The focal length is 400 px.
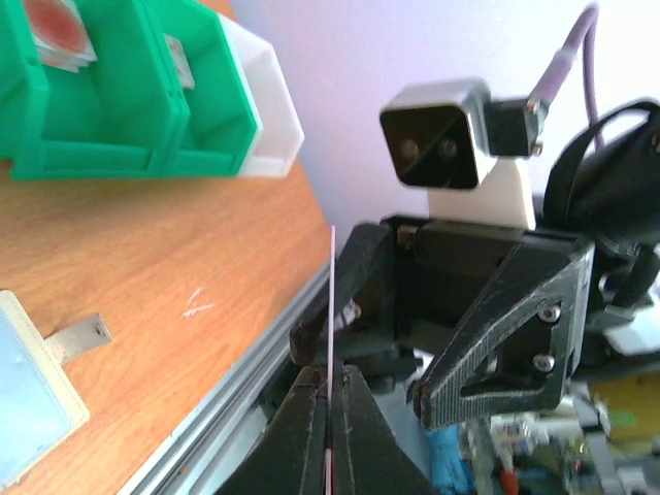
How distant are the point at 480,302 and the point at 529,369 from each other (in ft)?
0.14

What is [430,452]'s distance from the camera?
0.82 metres

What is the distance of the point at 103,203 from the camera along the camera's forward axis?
13.56 inches

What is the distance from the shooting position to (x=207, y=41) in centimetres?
45.2

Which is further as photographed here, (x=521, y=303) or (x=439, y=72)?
(x=439, y=72)

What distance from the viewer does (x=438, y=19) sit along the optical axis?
60.8 cm

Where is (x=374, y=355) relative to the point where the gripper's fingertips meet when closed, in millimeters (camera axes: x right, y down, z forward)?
(51, 85, 338)

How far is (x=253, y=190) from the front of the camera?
1.821ft

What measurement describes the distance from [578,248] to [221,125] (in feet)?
1.31

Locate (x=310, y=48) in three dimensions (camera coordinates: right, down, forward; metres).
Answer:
(-0.027, -0.329, 0.677)

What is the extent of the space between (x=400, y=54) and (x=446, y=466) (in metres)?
0.76

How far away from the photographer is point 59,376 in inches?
10.59

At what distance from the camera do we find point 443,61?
62.5 cm

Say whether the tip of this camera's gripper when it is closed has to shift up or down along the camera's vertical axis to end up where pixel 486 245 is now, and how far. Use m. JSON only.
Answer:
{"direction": "up", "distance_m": 0.033}

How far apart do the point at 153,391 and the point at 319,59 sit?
57.0 centimetres

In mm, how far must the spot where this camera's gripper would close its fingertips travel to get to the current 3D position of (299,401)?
23

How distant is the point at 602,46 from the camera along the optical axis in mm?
561

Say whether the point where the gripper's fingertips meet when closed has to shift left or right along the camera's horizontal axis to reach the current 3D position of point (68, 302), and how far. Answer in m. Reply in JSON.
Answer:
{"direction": "left", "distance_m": 0.190}

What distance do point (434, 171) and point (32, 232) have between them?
0.28 metres

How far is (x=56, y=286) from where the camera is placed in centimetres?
29.0

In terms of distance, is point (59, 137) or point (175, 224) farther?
point (175, 224)

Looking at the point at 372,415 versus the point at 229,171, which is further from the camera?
the point at 229,171

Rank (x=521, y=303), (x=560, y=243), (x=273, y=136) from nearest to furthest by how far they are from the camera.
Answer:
(x=521, y=303), (x=560, y=243), (x=273, y=136)

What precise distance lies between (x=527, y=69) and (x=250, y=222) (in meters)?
0.47

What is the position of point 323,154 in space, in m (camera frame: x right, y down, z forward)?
(-0.006, -0.162, 0.725)

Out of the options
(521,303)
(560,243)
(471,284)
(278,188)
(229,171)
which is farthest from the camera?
(278,188)

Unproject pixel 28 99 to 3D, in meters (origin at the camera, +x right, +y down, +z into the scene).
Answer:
(-0.181, -0.088, 0.242)
